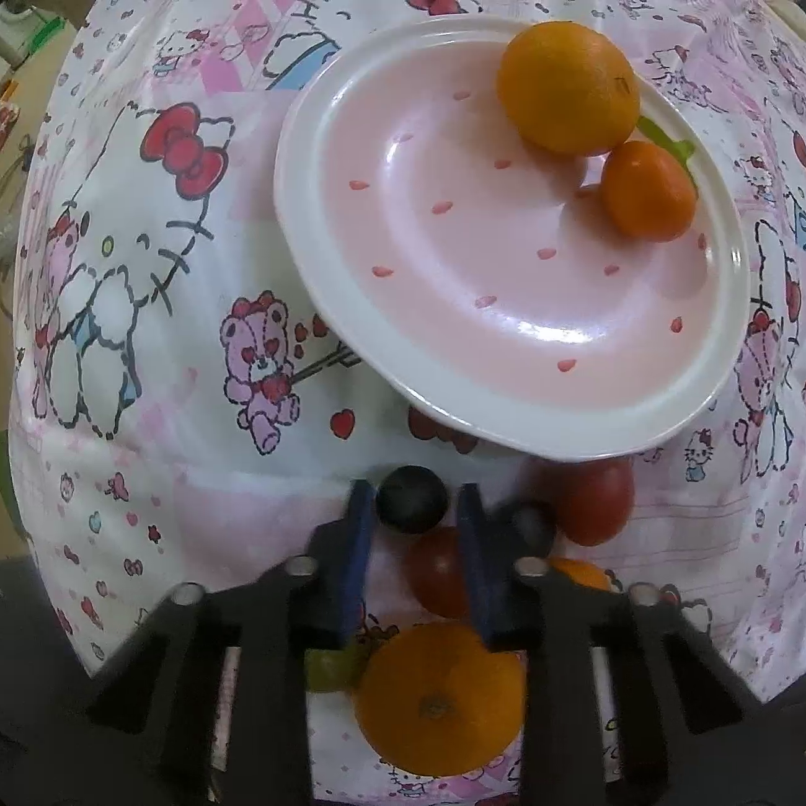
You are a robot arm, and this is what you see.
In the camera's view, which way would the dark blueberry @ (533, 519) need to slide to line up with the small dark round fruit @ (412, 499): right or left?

left

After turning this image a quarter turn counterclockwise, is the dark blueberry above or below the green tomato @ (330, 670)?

above

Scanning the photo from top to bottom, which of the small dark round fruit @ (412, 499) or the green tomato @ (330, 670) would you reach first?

the small dark round fruit

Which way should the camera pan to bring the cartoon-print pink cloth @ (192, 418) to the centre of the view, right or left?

left

